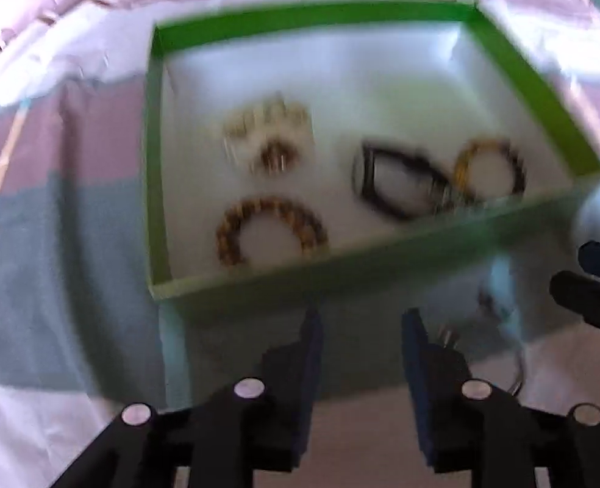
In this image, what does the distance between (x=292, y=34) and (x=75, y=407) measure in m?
0.311

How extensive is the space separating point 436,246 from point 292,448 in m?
0.146

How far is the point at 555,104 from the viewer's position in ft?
0.699

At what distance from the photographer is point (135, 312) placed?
0.713 feet

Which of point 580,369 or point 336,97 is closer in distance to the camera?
point 580,369

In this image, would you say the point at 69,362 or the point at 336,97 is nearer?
the point at 69,362

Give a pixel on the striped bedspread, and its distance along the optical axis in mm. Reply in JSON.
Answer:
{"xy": [54, 215], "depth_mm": 226}

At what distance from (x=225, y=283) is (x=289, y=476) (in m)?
0.116

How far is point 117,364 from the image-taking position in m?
0.202

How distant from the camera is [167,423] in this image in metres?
0.075

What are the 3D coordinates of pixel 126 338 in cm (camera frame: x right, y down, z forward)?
(-10.9, 5.8, 21.0)

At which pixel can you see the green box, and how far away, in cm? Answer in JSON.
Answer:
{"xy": [348, 263], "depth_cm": 17.1}

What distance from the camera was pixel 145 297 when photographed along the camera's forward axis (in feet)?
0.725

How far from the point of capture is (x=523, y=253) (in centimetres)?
23.0

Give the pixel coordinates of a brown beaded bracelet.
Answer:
[272, 231]

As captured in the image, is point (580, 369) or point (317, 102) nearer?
point (580, 369)

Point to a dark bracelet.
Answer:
(399, 186)

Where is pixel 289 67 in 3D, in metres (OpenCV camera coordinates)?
(-0.013, -0.151, 0.299)

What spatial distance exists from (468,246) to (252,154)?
144 mm

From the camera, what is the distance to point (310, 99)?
0.291 meters

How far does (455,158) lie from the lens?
0.883 feet
